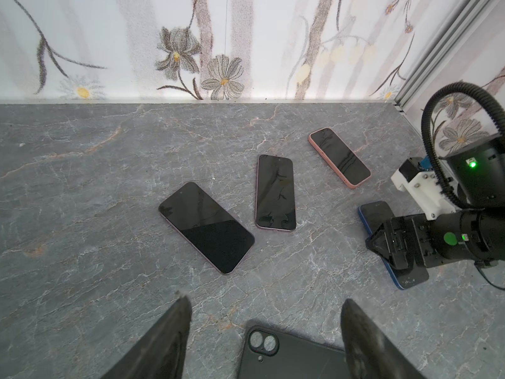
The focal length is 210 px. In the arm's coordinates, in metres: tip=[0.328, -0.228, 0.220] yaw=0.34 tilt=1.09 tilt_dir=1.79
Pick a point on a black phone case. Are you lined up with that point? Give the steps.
Black phone case: at (305, 359)
Where the gripper would land, going straight down: (223, 333)
Offset right in the image ≈ 0.106 m
Offset up in the image ≈ -0.028 m
Image right, in the arm's axes = (cos(yaw), sin(yaw)) = (cos(0.34), sin(0.34)) = (0.943, 0.333)
Image up, in the arm's axes = (-sin(yaw), cos(yaw)) = (-0.333, 0.943)
Move = offset right × image right + offset up × image up = 0.106 × (0.943, 0.333) + (-0.028) × (-0.333, 0.943) = (0.109, 0.009) m
New position = tip + move = (0.328, -0.228) + (0.109, 0.009) = (0.437, -0.219) m
Distance to move = √(0.109² + 0.009²) = 0.109 m
Lined up (within 0.02 m)? 0.109 ≥ 0.02, so no
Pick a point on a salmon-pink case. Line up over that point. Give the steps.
Salmon-pink case: at (320, 152)
Where the gripper would land, going straight down: (223, 333)
Offset right in the image ≈ 0.180 m
Offset up in the image ≈ 0.311 m
Image right, in the arm's axes = (cos(yaw), sin(yaw)) = (cos(0.34), sin(0.34)) = (0.943, 0.333)
Image up, in the arm's axes = (-sin(yaw), cos(yaw)) = (-0.333, 0.943)
Move = offset right × image right + offset up × image up = 0.180 × (0.943, 0.333) + 0.311 × (-0.333, 0.943) = (0.066, 0.353) m
New position = tip + move = (0.328, -0.228) + (0.066, 0.353) = (0.394, 0.125) m
Distance to move = √(0.066² + 0.353²) = 0.359 m
Lined up to begin with (within 0.02 m)? 0.359 ≥ 0.02, so no
